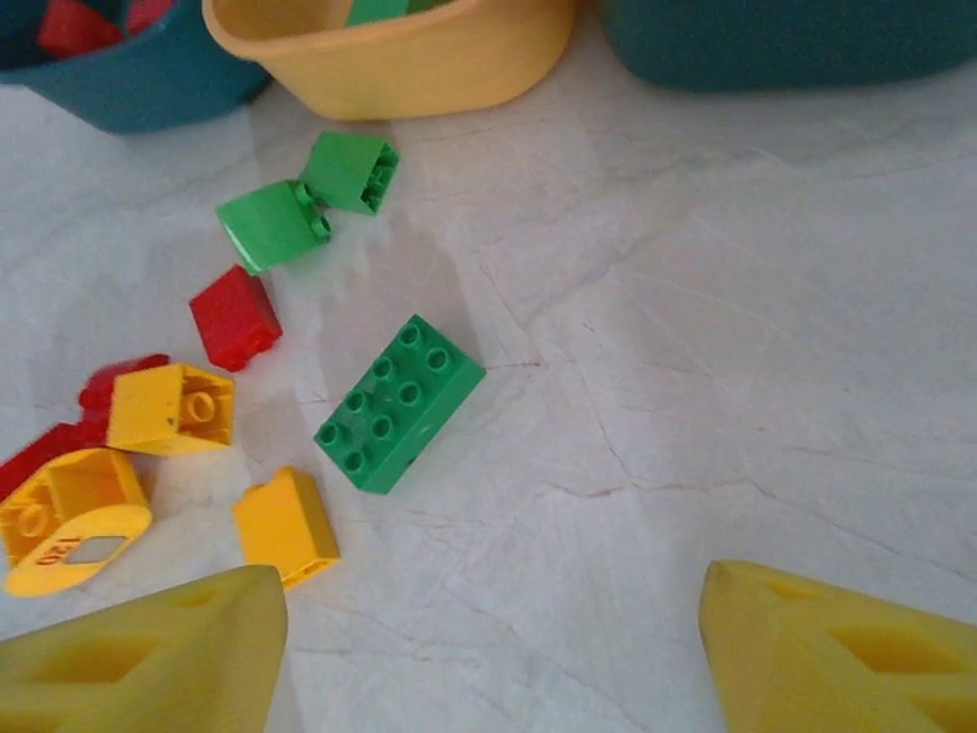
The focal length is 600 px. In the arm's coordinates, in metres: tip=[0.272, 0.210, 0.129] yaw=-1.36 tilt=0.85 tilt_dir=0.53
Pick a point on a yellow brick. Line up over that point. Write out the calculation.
Yellow brick: pixel (80, 510)
Spot straight below the gripper: (608, 584)
Error right in the image ≈ -0.206 m
Error up in the image ≈ 0.028 m
Image right, in the arm's axes = (cos(yaw), sin(yaw)) = (cos(-1.36), sin(-1.36)) = (0.209, -0.978)
Image up, in the arm's axes = (-sin(yaw), cos(yaw)) = (0.978, 0.209)
Move = error right * image right + error up * image up = -0.206 * (0.209, -0.978) + 0.028 * (0.978, 0.209) = (-0.016, 0.207) m
Target = tip + move = (0.272, 0.210) + (-0.016, 0.207) = (0.256, 0.417) m
Distance to move = sqrt((-0.016)^2 + 0.207^2) = 0.208 m
Lined up before the move (within 0.02 m)? 0.208 >= 0.02, so no
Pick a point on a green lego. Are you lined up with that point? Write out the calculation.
Green lego: pixel (422, 374)
Spot straight below the gripper: (608, 584)
Error right in the image ≈ -0.060 m
Error up in the image ≈ 0.073 m
Image right, in the arm's axes = (cos(yaw), sin(yaw)) = (cos(-1.36), sin(-1.36)) = (0.209, -0.978)
Image up, in the arm's axes = (-sin(yaw), cos(yaw)) = (0.978, 0.209)
Move = error right * image right + error up * image up = -0.060 * (0.209, -0.978) + 0.073 * (0.978, 0.209) = (0.059, 0.074) m
Target = tip + move = (0.272, 0.210) + (0.059, 0.074) = (0.331, 0.284) m
Distance to move = sqrt(0.059^2 + 0.074^2) = 0.095 m
Lined up (within 0.02 m)? 0.095 >= 0.02, so no
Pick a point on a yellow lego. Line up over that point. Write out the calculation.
Yellow lego: pixel (174, 408)
Spot straight below the gripper: (608, 584)
Error right in the image ≈ -0.166 m
Error up in the image ≈ 0.068 m
Image right, in the arm's axes = (cos(yaw), sin(yaw)) = (cos(-1.36), sin(-1.36)) = (0.209, -0.978)
Image up, in the arm's axes = (-sin(yaw), cos(yaw)) = (0.978, 0.209)
Move = error right * image right + error up * image up = -0.166 * (0.209, -0.978) + 0.068 * (0.978, 0.209) = (0.032, 0.177) m
Target = tip + move = (0.272, 0.210) + (0.032, 0.177) = (0.304, 0.387) m
Distance to move = sqrt(0.032^2 + 0.177^2) = 0.180 m
Lined up before the move (within 0.02 m)? 0.180 >= 0.02, so no
